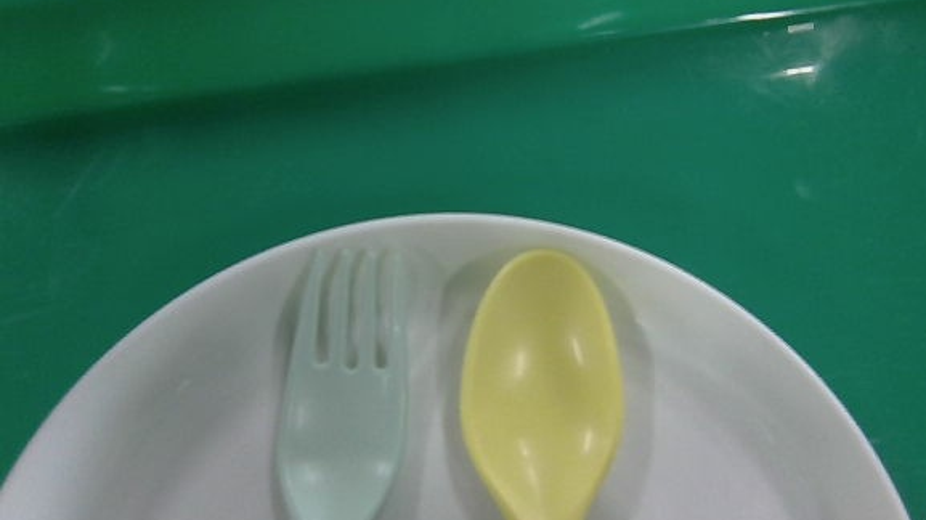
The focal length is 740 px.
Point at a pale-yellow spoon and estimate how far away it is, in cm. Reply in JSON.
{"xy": [544, 403], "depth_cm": 15.1}
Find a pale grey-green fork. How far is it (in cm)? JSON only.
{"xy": [341, 421], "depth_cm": 15.1}
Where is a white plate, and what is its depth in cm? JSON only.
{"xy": [755, 499], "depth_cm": 15.6}
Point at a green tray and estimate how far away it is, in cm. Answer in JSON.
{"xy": [642, 130], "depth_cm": 17.1}
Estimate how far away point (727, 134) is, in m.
0.172
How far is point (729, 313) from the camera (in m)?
0.148
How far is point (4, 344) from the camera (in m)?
0.160
